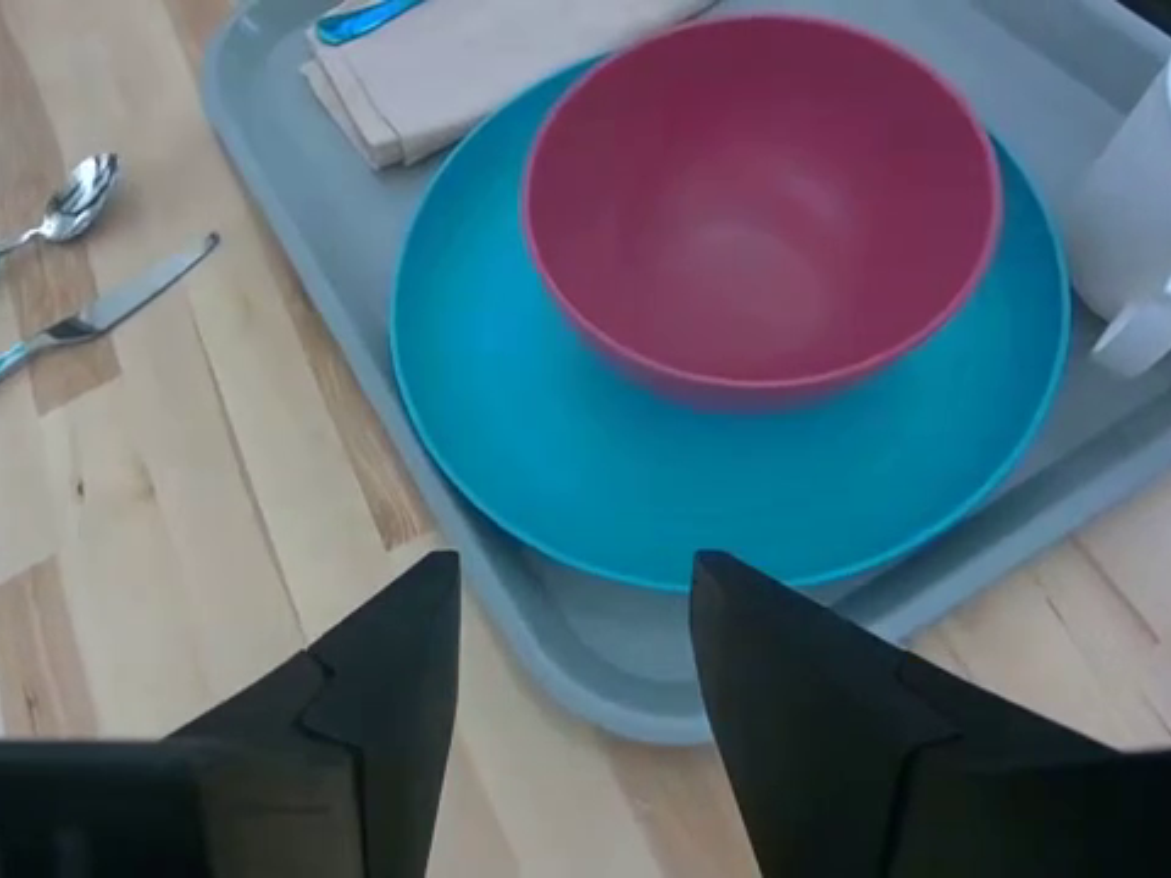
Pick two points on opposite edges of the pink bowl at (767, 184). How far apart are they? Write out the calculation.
Physical size ≈ 14.9 cm
Edges: (562, 304), (965, 103)
Size in pixels = sqrt((965 - 562)^2 + (304 - 103)^2) = 450 px
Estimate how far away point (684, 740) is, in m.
0.271
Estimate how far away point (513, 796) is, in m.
0.288
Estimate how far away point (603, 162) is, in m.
0.309
